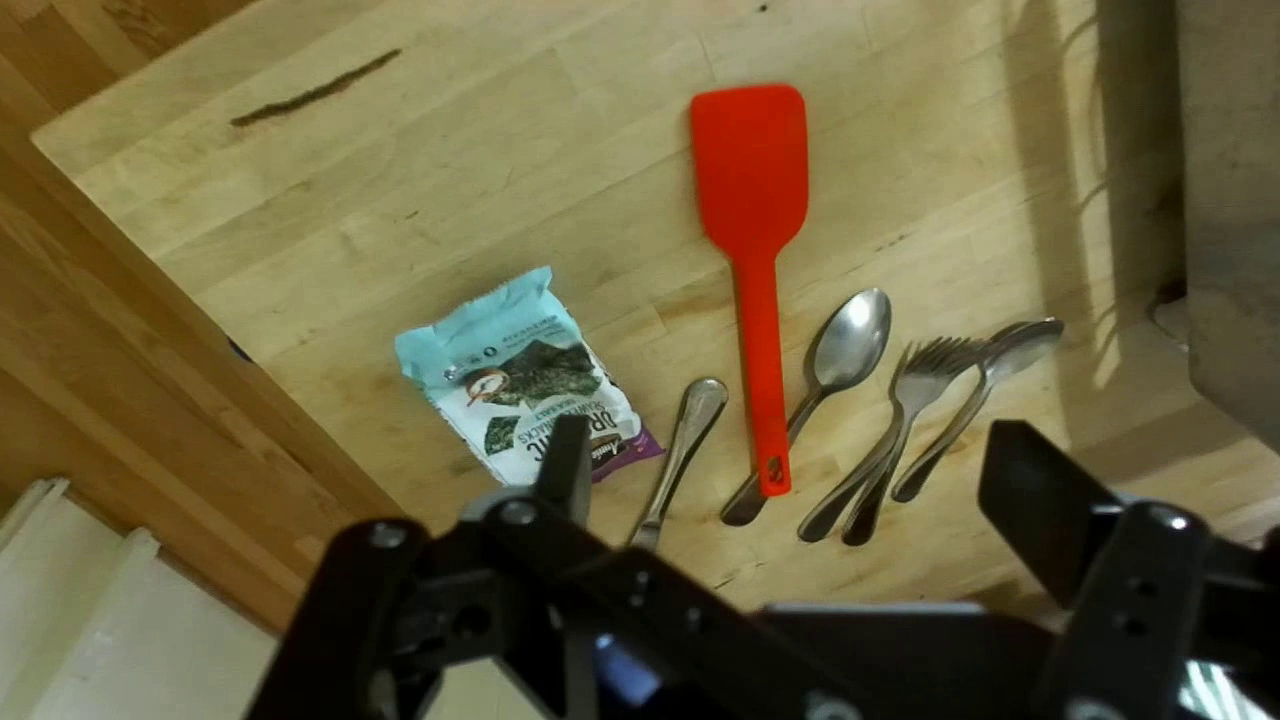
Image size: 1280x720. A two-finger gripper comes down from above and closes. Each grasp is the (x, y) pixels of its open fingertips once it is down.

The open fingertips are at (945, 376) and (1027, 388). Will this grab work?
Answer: No

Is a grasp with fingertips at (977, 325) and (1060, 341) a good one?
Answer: Yes

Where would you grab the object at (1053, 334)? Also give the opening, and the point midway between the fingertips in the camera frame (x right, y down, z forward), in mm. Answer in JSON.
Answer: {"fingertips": [[979, 323], [1055, 352]], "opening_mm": 62, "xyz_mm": [226, -15, 445]}

